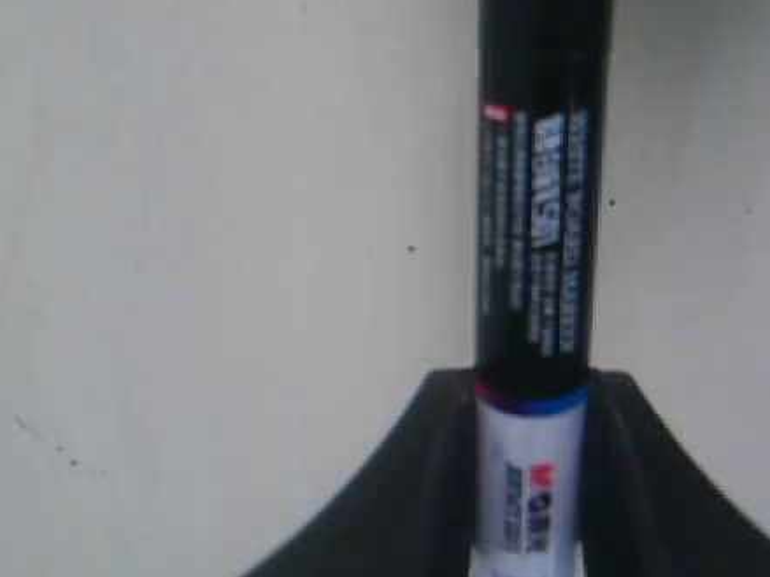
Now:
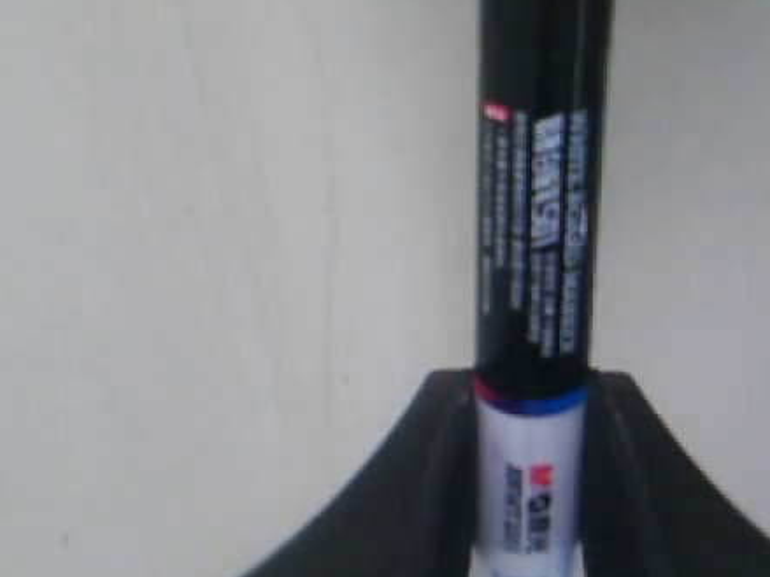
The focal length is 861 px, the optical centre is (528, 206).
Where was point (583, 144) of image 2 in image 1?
moved
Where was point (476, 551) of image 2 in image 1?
moved
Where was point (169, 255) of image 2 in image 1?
out of view
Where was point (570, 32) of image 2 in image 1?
moved
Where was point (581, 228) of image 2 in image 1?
moved
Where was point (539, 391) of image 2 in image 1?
moved
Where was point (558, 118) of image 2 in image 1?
moved
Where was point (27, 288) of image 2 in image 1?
out of view
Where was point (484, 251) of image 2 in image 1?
moved
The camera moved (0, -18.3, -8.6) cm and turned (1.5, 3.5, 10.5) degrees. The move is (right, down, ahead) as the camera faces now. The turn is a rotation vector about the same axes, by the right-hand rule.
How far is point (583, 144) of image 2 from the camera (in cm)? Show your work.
In image 1: it moved, so can't triangulate
Depth ~ 8.7 cm
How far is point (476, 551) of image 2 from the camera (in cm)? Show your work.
In image 1: it moved, so can't triangulate
Depth ~ 10.7 cm
